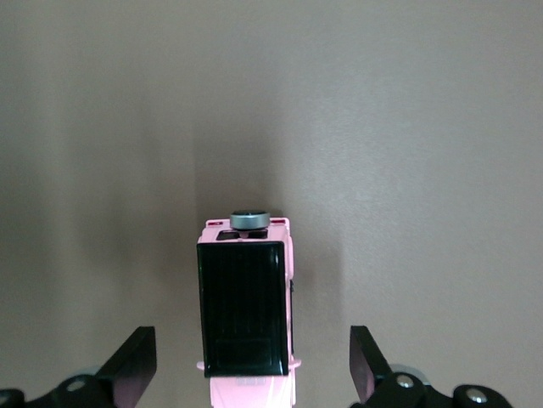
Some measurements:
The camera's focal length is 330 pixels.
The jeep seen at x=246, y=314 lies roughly 0.012 meters from the fingertips.
